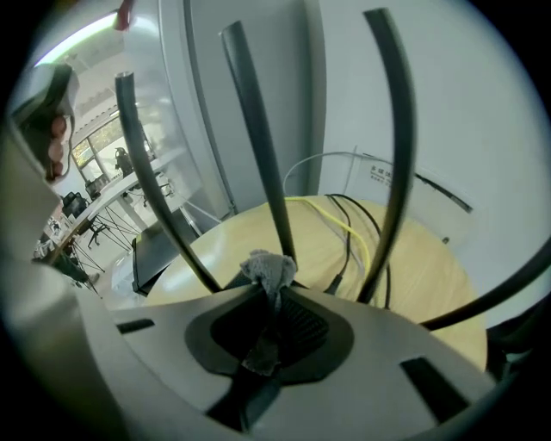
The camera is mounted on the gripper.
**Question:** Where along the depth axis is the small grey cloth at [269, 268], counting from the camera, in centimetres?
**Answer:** Somewhere near 10.1 cm.

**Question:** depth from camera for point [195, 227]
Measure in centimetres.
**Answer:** Somewhere near 67.4 cm.

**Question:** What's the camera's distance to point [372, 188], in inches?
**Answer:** Estimated at 11.1 in.

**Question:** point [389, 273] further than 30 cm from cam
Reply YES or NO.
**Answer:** NO

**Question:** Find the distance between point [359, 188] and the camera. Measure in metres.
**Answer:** Depth: 0.314 m.

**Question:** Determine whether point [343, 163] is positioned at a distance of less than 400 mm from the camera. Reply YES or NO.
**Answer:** YES

